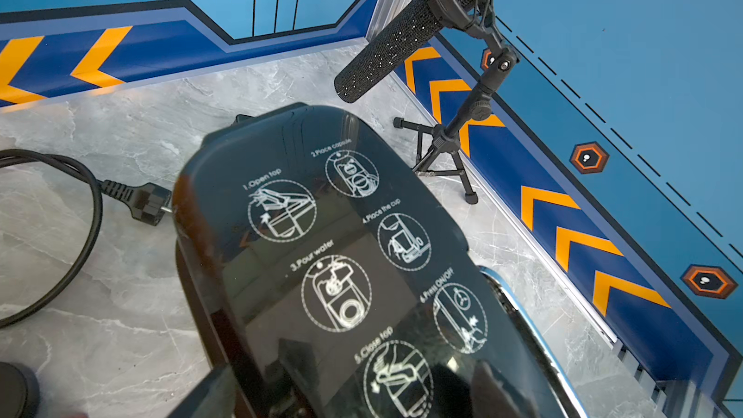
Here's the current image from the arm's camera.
<question>hmm, the black plug near column 146, row 198... left of my hand or right?</question>
<answer>left</answer>
<question>Does the TCP fall short of the black plug near column 146, row 198 after 15 centimetres along its heading?</question>
<answer>Yes</answer>
<question>Tell me the gap between the fingertips and the black coffee machine near column 399, row 377. Answer in cm.</question>
<answer>1.4</answer>
